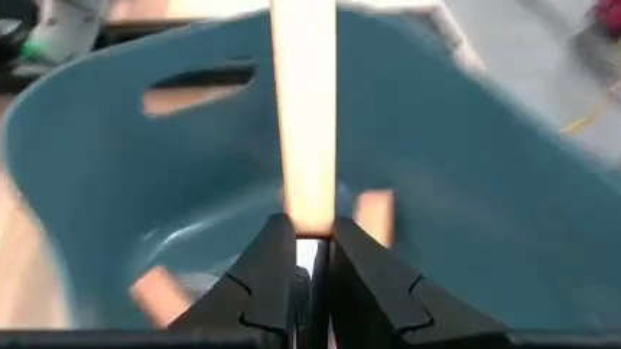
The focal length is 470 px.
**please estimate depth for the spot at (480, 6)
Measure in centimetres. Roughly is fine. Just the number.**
205

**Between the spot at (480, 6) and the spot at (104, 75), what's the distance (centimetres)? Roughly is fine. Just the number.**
214

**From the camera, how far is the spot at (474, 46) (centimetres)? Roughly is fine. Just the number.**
183

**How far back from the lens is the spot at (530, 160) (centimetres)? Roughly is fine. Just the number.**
20

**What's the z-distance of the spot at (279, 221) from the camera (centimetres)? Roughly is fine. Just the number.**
10

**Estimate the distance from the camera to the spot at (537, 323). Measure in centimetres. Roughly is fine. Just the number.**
22

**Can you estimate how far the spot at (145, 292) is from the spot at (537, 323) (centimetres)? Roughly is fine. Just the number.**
19

